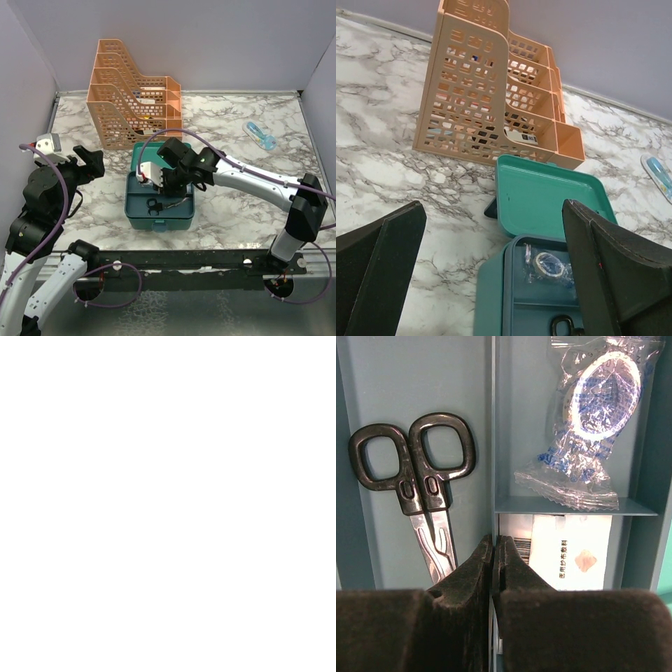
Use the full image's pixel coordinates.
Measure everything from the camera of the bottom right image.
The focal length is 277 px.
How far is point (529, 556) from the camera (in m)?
0.17
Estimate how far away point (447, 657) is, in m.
0.04
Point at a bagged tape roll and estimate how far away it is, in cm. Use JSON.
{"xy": [592, 427], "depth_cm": 13.9}
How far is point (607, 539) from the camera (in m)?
0.17
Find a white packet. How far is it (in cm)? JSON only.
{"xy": [575, 552], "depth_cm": 17.4}
